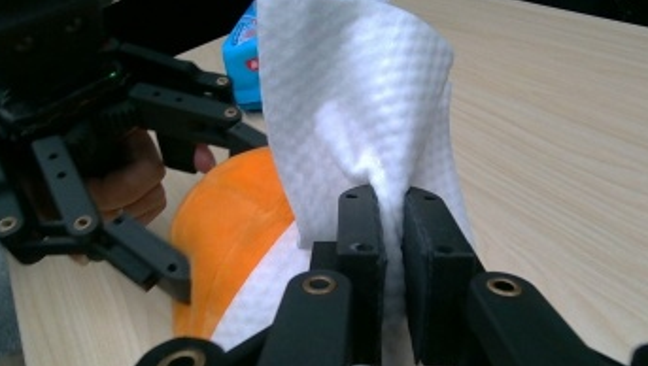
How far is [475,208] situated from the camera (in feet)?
0.887

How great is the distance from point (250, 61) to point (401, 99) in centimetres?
29.5

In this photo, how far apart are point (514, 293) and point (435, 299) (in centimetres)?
1.5

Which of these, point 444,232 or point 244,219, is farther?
point 244,219

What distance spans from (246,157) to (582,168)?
24.2 cm

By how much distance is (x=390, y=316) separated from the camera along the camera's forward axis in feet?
0.301

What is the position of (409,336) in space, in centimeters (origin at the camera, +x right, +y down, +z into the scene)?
(1.9, 3.4, 8.9)

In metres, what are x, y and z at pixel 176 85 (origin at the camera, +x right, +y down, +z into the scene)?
(-0.070, -0.046, 0.199)

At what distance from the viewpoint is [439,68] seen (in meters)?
0.106

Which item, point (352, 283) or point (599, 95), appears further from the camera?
point (599, 95)

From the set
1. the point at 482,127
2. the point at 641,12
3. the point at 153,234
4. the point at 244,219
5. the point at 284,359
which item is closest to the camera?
the point at 284,359

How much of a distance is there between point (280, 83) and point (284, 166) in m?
0.021

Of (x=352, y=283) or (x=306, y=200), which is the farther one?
(x=306, y=200)

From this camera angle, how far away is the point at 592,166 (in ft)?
0.919

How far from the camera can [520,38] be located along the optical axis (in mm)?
434

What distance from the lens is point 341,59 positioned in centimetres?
10.5

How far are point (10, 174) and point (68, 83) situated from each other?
0.046 metres

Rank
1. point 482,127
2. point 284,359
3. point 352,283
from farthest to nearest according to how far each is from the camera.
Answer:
point 482,127, point 352,283, point 284,359

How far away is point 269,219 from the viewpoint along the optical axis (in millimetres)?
120

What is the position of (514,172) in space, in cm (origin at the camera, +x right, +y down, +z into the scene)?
(13.8, -0.7, 28.9)

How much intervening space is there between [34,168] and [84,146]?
0.78 inches

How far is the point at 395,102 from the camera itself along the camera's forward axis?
100mm

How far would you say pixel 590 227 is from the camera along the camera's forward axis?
0.244m
